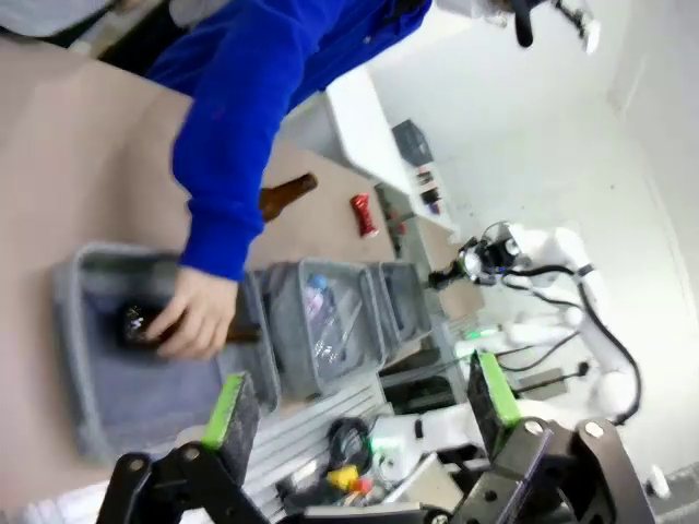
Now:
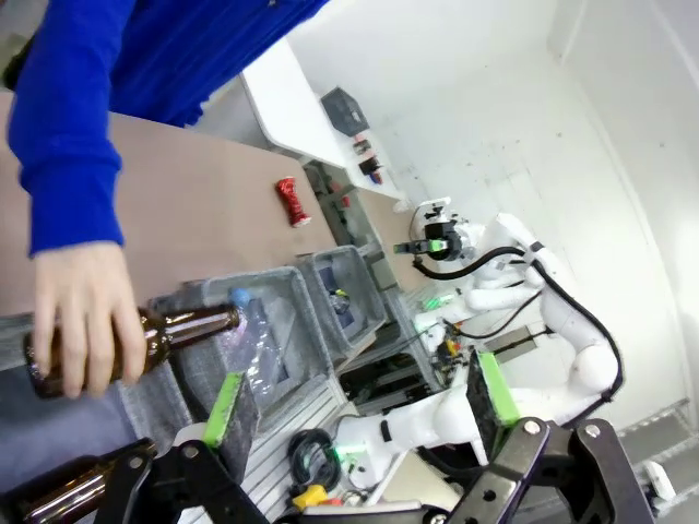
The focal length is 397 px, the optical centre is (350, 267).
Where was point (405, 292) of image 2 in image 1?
[450, 319]
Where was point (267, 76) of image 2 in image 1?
[350, 99]
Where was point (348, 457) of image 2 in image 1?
[380, 451]
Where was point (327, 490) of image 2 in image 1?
[359, 472]
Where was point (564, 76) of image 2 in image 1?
[621, 130]
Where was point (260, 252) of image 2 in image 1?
[334, 252]
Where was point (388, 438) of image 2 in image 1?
[420, 435]
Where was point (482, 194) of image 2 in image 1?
hidden
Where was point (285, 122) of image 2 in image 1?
[362, 145]
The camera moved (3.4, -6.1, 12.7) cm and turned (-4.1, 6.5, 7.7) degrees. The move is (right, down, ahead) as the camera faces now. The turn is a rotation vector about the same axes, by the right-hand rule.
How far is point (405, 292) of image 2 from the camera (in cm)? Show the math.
Same point in image 1: (450, 319)
Lens distortion: small
Without the rotation = (450, 319) rotated by (4.1, -6.5, -7.7) degrees = (407, 279)
Shift in y = 279 − 292 = -13 px
Pixels from centre = 279 − 267 = 12 px
Depth = (focal length × move down − pixels from centre × move ahead) / shift = (397 × (-6.1) − 12 × 12.7) / (-13) = (-2421.7 − 152.4) / (-13) = -2574.1 / (-13) = 198.0 cm
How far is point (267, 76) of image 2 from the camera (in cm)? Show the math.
Same point in image 1: (350, 99)
Lens distortion: too large to triangulate
Depth ≈ 129.1 cm
